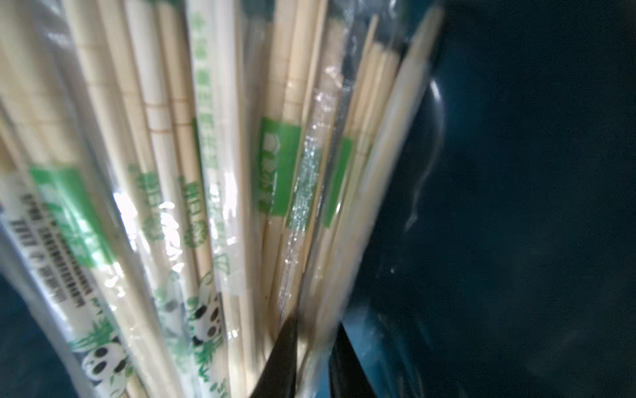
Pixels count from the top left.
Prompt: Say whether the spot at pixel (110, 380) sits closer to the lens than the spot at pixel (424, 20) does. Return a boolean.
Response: false

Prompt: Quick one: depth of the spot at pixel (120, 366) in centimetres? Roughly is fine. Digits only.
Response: 9

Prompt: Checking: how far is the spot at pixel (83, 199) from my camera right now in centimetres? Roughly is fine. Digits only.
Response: 6

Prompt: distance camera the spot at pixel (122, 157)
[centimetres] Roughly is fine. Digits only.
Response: 6

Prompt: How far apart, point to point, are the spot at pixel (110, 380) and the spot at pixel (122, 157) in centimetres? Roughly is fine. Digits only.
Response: 8

